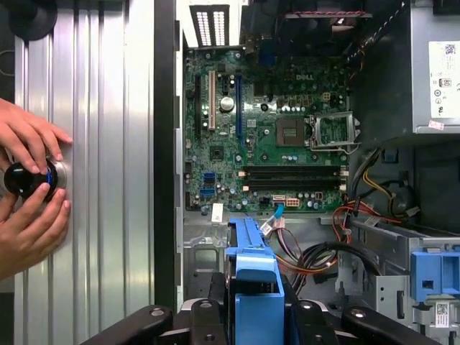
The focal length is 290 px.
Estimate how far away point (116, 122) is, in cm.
44.7
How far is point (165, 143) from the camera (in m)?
0.271
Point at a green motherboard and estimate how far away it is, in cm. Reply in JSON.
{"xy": [266, 129], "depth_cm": 42.7}
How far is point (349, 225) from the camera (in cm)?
40.7
